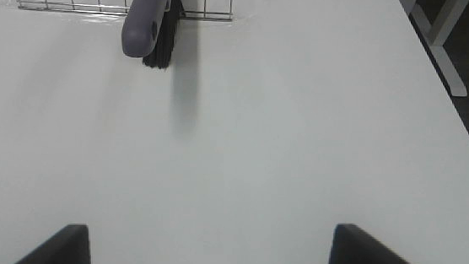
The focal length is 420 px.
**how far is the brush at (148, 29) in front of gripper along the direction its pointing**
0.273 m

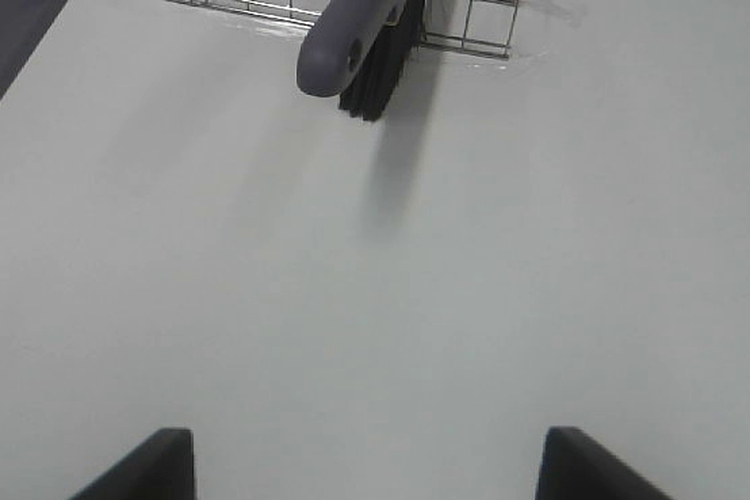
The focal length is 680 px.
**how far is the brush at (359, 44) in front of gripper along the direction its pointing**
0.271 m

